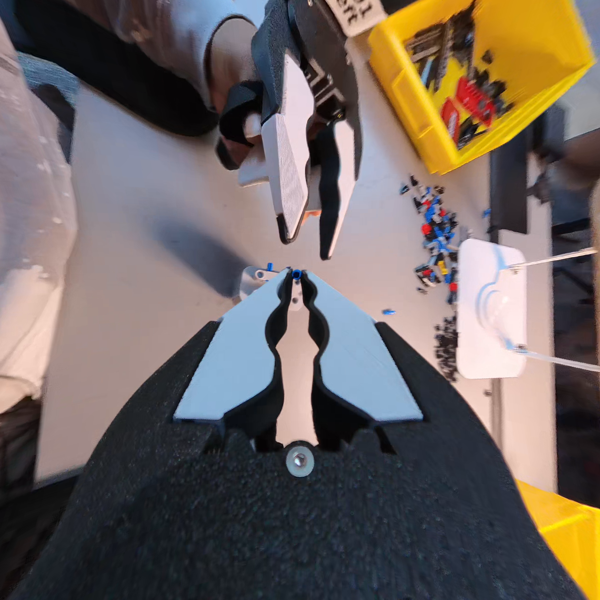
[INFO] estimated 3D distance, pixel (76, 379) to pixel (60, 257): 10.7 centimetres
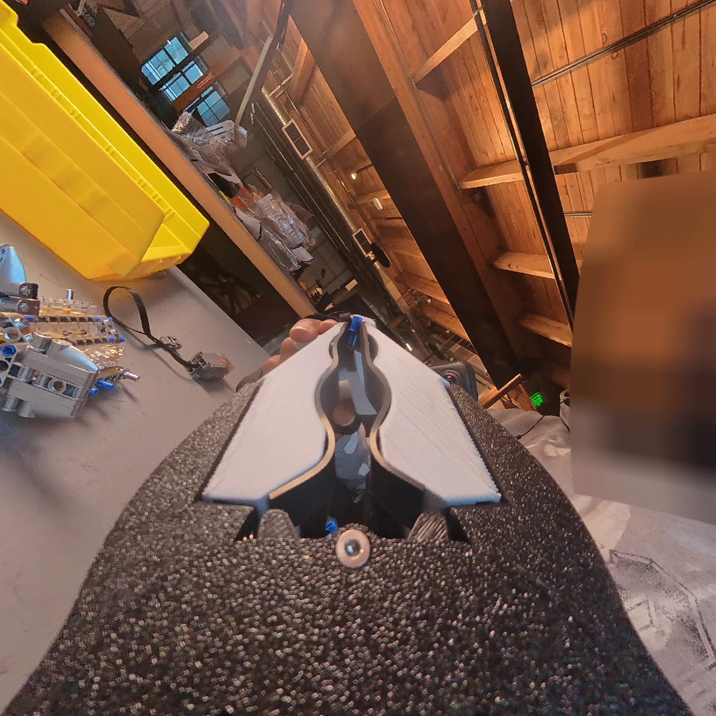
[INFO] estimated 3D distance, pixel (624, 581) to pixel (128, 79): 125.0 centimetres
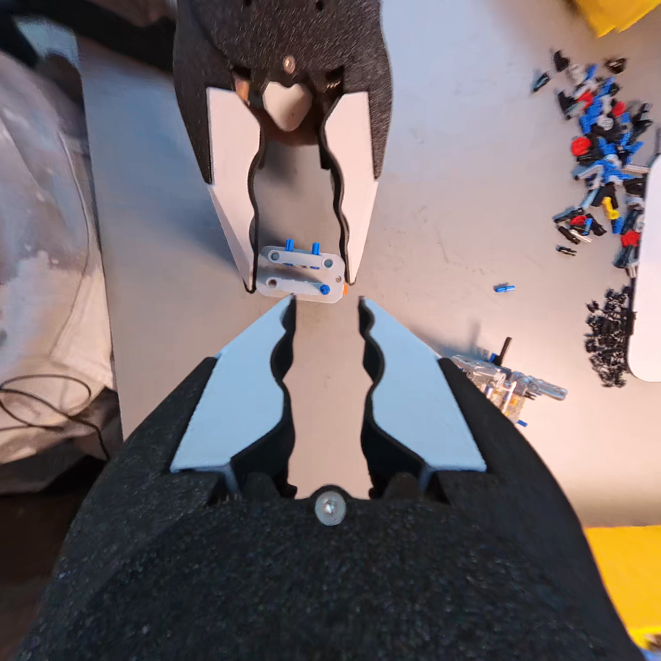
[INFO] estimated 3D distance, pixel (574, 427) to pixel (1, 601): 97.7 centimetres
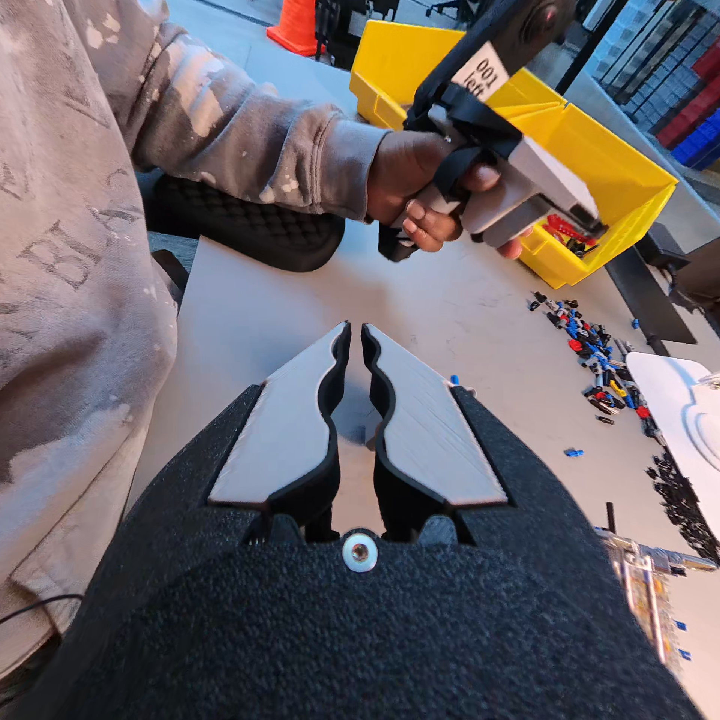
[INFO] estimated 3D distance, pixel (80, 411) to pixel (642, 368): 55.0 centimetres
